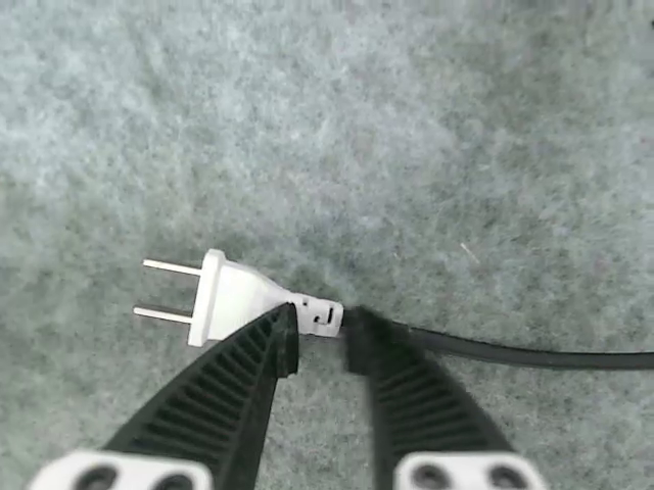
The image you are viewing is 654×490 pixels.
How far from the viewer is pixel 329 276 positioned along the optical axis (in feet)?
0.428

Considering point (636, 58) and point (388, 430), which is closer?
point (388, 430)

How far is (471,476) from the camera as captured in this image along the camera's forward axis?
0.235 feet

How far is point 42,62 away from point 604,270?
0.535 feet

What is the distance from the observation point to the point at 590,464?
0.459 ft

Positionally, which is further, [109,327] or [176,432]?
[109,327]

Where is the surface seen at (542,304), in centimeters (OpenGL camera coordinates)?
(6.3, -1.9, -13.4)

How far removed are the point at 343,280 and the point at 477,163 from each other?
4.9 cm

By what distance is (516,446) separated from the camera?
138 mm

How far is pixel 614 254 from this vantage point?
0.133 m

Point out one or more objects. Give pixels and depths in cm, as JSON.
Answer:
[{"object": "white two-prong plug", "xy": [230, 296], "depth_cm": 11.7}]

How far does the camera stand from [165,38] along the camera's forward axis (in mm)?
122

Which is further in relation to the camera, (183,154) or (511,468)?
(183,154)

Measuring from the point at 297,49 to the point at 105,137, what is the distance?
5.6 centimetres

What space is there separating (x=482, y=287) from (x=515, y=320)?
0.014m

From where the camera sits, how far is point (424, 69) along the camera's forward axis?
0.125 metres

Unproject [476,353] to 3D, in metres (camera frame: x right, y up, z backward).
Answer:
(0.044, -0.033, -0.133)

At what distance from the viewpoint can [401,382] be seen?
0.097 metres
